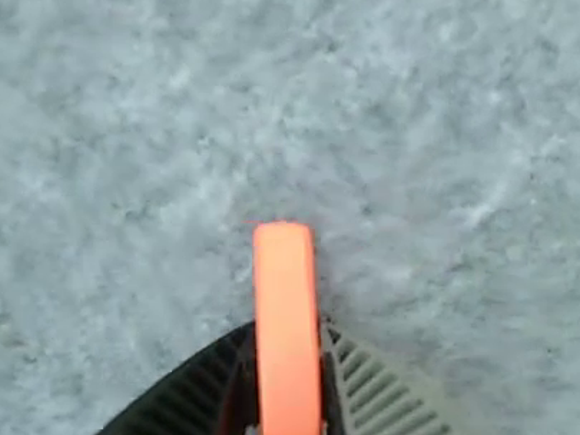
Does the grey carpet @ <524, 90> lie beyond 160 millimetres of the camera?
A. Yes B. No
B
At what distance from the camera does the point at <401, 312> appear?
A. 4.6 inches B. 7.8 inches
A
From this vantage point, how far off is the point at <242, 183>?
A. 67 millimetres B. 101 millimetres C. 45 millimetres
B
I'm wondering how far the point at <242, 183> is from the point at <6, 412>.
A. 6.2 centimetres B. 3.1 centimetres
A
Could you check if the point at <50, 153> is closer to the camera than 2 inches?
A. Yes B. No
B
